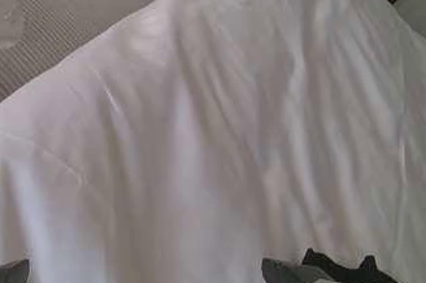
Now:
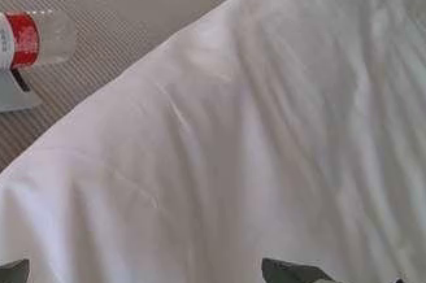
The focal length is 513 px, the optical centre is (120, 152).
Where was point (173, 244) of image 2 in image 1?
[96, 217]
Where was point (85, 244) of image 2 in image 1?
[11, 217]
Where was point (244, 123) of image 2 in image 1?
[176, 107]
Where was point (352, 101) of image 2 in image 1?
[287, 86]
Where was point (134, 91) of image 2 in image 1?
[70, 76]
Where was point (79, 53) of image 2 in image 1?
[29, 38]
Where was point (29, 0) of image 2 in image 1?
out of view
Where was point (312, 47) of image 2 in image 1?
[252, 34]
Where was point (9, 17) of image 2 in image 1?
out of view
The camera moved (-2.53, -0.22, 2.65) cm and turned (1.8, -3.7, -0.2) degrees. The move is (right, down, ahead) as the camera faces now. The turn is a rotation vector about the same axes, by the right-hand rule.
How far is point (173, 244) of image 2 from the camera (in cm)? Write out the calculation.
In image 1: (96, 217)
Lens distortion: small
With the camera's turn undone = (96, 217) rotated by (-1.8, 3.7, 0.2) degrees = (129, 233)
Shift in x = 129 - 173 = -44 px
Pixels from centre = 129 - 120 = 9 px
Depth = (focal length * move right - pixels from centre * move ahead) / shift = (513 * (-2.53) - 9 * 2.65) / (-44) = (-1297.89 - 23.85) / (-44) = -1321.74 / (-44) = 30.0 cm
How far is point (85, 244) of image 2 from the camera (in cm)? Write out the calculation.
In image 1: (11, 217)
Lens distortion: small
With the camera's turn undone = (11, 217) rotated by (-1.8, 3.7, 0.2) degrees = (45, 232)
Shift in x = 45 - 85 = -40 px
Pixels from centre = 45 - 120 = -75 px
Depth = (focal length * move right - pixels from centre * move ahead) / shift = (513 * (-2.53) - (-75) * 2.65) / (-40) = (-1297.89 - (-198.75)) / (-40) = -1099.14 / (-40) = 27.5 cm
